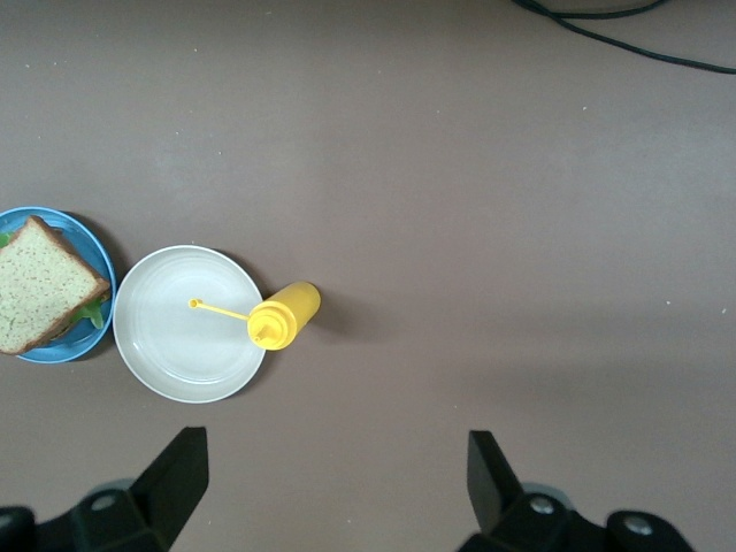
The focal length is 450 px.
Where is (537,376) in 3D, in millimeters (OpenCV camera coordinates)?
(205, 121, 545)

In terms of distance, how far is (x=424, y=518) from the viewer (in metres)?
0.583

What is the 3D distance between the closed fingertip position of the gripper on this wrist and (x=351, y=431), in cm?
43.3

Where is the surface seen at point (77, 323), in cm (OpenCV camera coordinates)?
(-37.6, 5.9, 56.6)

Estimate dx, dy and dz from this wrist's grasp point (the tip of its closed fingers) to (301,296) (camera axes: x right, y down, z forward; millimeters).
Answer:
(-62, -41, 312)

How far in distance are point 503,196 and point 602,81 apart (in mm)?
165

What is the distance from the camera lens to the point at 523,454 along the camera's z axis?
0.560m

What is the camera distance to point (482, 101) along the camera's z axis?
19.93 inches

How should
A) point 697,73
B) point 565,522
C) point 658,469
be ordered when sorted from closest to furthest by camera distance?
point 565,522 → point 697,73 → point 658,469

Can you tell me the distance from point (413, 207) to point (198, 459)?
424 mm

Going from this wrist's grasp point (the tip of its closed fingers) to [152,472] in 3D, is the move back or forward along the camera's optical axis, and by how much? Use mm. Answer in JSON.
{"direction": "back", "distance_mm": 44}

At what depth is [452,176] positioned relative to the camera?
52.0 cm

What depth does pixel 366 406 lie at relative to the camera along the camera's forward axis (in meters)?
0.567

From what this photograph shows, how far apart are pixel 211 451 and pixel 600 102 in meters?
0.646

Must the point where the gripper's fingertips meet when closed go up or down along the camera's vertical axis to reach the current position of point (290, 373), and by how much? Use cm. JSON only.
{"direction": "down", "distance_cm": 6.2}

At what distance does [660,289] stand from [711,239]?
0.078 metres

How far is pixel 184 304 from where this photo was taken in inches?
22.12

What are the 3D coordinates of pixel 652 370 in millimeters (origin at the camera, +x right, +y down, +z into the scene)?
(341, 112, 533)

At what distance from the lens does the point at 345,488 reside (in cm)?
58.5

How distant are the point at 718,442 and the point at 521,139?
440 mm

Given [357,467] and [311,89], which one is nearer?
[311,89]

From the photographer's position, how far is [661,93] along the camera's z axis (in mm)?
491

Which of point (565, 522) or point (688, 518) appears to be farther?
point (688, 518)

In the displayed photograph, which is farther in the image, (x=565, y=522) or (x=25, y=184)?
(x=25, y=184)

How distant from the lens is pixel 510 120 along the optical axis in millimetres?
507

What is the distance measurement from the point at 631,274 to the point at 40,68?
75.4 centimetres

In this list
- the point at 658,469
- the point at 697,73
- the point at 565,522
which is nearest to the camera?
the point at 565,522
